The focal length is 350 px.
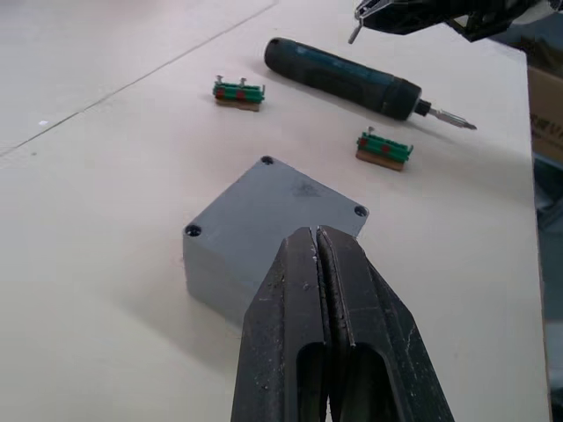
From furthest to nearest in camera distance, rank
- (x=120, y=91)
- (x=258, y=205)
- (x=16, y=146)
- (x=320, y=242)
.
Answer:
(x=120, y=91)
(x=16, y=146)
(x=258, y=205)
(x=320, y=242)

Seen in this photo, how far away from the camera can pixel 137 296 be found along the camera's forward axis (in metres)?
0.196

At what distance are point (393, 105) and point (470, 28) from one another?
0.122m

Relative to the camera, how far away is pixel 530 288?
260 mm

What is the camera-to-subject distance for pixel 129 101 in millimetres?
309

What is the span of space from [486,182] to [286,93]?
0.219m

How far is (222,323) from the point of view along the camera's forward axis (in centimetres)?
19.6

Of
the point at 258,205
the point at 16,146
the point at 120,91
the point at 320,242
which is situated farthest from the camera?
the point at 120,91

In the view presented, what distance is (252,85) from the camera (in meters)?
0.333

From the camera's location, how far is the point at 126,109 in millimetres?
302

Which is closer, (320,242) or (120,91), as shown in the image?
(320,242)

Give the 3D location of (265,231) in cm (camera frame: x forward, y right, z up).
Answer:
(17.5, -0.9, -1.1)

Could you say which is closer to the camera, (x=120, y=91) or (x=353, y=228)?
(x=353, y=228)

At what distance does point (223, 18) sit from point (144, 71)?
0.173m

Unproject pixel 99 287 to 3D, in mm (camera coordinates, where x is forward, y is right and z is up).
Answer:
(196, -104, -44)

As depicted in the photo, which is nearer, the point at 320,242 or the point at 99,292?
the point at 320,242

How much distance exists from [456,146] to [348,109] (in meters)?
0.119

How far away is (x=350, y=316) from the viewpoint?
61mm

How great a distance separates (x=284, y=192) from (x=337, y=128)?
0.170 m

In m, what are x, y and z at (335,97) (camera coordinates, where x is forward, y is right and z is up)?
(0.379, 0.058, 0.123)

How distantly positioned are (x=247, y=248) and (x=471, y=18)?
20.8 cm

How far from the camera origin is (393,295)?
69mm

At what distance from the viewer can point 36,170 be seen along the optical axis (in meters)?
0.241
